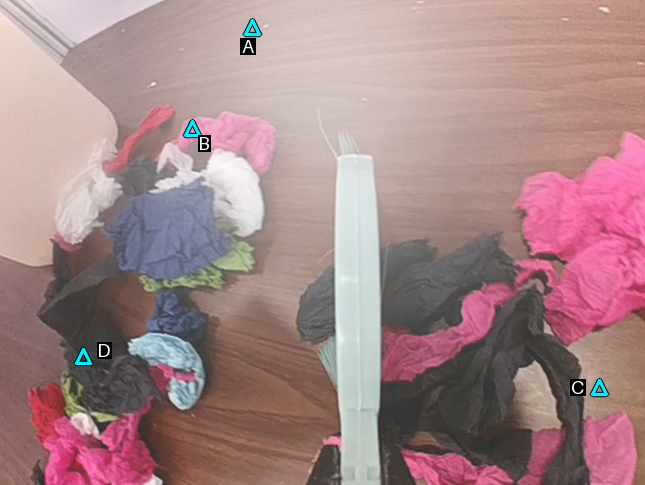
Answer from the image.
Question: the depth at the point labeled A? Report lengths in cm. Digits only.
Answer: 35.7

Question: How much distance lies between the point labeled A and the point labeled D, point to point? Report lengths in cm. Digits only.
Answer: 31.2

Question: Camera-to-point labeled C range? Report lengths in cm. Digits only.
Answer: 15.0

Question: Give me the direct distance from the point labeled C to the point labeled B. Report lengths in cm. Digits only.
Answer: 29.1

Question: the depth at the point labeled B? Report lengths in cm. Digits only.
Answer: 28.3

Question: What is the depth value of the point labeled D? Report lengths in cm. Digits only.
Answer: 25.0

